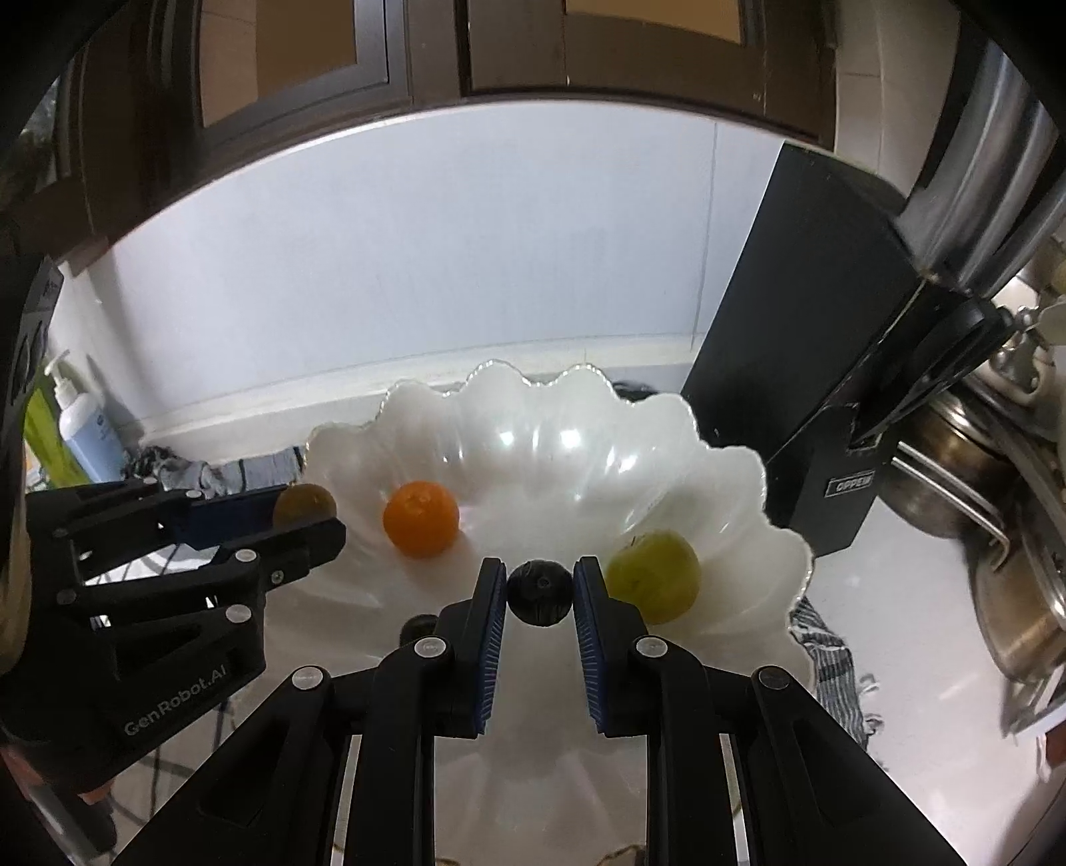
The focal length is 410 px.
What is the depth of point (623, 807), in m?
0.115
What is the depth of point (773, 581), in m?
0.163
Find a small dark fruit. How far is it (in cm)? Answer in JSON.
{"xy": [540, 593], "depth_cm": 11.6}
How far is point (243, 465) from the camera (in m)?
0.300
